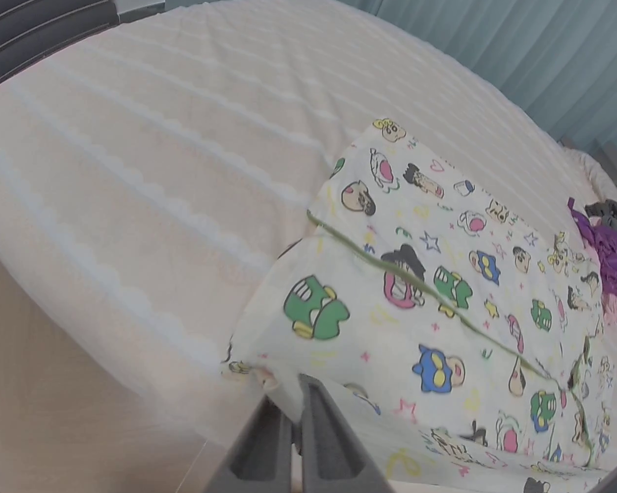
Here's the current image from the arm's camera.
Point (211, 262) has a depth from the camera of 180 millimetres.
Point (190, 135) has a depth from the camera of 236 millimetres.
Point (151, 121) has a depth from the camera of 232 millimetres.
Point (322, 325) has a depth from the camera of 177 millimetres.
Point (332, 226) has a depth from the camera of 222 millimetres.
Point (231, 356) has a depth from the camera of 155 millimetres.
